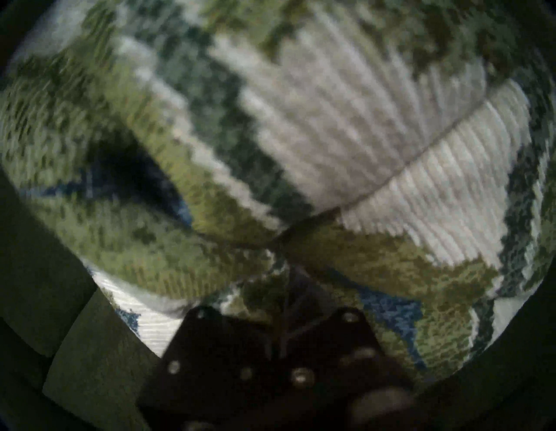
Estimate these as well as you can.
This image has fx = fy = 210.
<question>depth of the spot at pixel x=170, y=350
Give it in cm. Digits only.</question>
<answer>6.3</answer>
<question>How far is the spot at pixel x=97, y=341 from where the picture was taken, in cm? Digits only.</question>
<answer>21.5</answer>
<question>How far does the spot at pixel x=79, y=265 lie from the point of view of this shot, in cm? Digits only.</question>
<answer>31.8</answer>
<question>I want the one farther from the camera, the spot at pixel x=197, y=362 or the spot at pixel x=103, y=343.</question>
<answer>spot at pixel x=103, y=343</answer>
